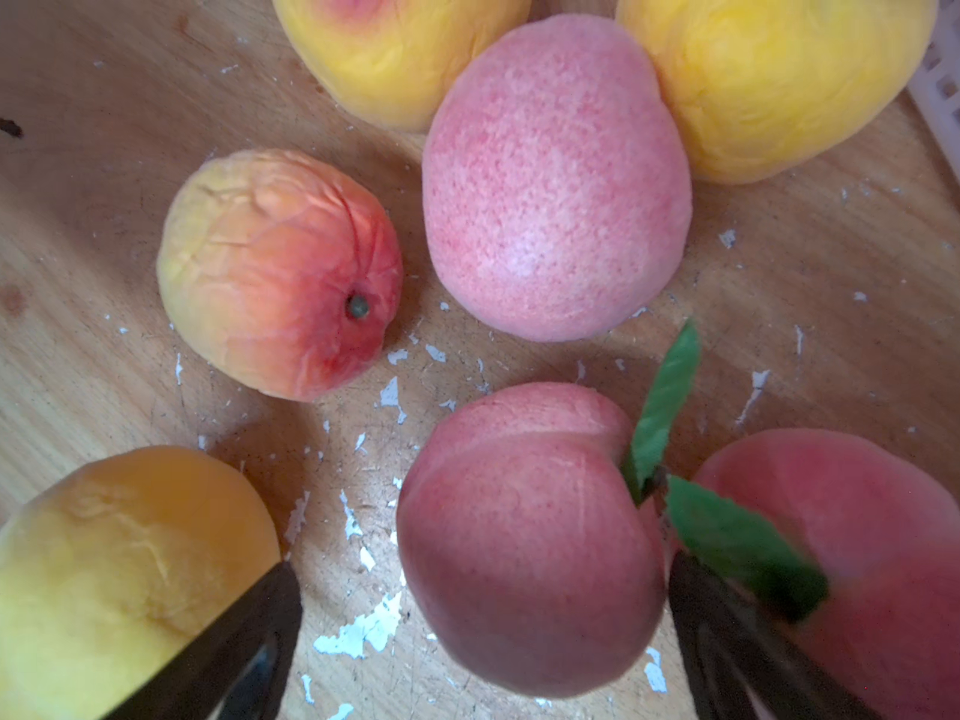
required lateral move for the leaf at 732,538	Right
